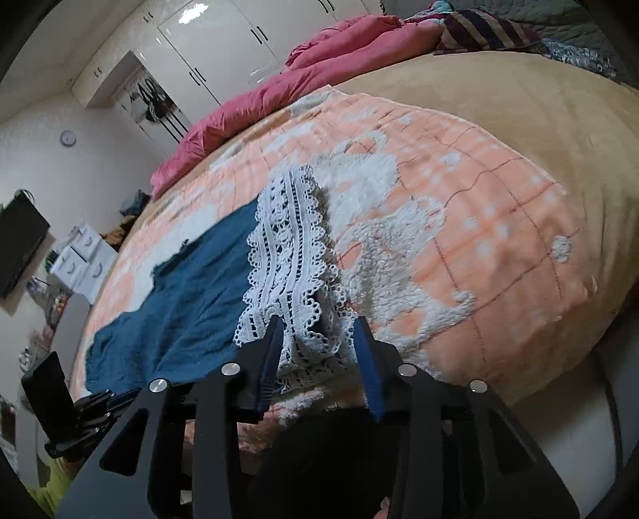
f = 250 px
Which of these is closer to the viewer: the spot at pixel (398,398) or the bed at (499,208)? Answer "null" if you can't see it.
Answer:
The spot at pixel (398,398) is nearer the lens.
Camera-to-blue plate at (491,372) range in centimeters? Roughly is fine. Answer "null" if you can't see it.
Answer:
null
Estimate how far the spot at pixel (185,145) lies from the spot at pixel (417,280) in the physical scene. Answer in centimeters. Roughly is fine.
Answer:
About 130 centimeters, straight-line.
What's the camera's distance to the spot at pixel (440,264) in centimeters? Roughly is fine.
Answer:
Roughly 14 centimeters.
